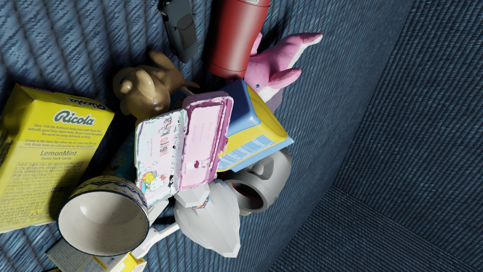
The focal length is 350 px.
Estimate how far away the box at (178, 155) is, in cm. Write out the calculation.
Edge pixels: (225, 92), (148, 205)
Real span ≈ 20.9 cm
Apparent span = sqrt((225 - 148)^2 + (205 - 92)^2) = 137 px
Depth = focal length * real span / apparent span = 350 * 20.9 / 137 = 53.4 cm
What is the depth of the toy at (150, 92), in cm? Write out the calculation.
Edge pixels: (120, 109), (176, 67)
Real span ≈ 9.9 cm
Apparent span = sqrt((176 - 120)^2 + (109 - 67)^2) = 70 px
Depth = focal length * real span / apparent span = 350 * 9.9 / 70 = 49.5 cm
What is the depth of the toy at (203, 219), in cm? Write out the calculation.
Edge pixels: (219, 179), (220, 254)
Real span ≈ 16.2 cm
Apparent span = sqrt((220 - 219)^2 + (254 - 179)^2) = 75 px
Depth = focal length * real span / apparent span = 350 * 16.2 / 75 = 75.6 cm
